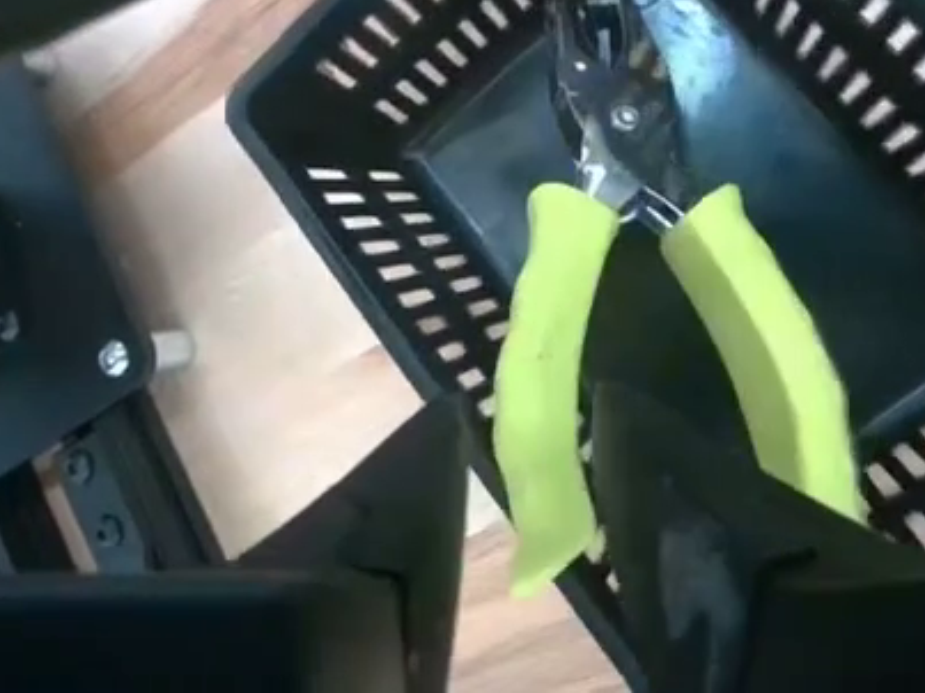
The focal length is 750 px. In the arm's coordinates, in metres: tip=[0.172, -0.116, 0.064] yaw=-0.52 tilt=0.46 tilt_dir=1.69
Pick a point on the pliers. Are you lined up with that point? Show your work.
Pliers: pixel (561, 301)
Going straight down, the gripper lands at: (562, 398)
Gap right in the image ≈ -0.001 m
Gap up in the image ≈ 0.016 m
Image right, in the arm's axes = (cos(yaw), sin(yaw)) = (cos(-0.52), sin(-0.52)) = (0.868, -0.497)
Image up, in the arm's axes = (-sin(yaw), cos(yaw)) = (0.497, 0.868)
Move = gap right × image right + gap up × image up = -0.001 × (0.868, -0.497) + 0.016 × (0.497, 0.868) = (0.007, 0.014) m
Goal = tip + move = (0.172, -0.116) + (0.007, 0.014) = (0.179, -0.102) m
Length of the move = √(0.007² + 0.014²) = 0.016 m
Lined up (within 0.02 m)? 0.016 < 0.02, so yes
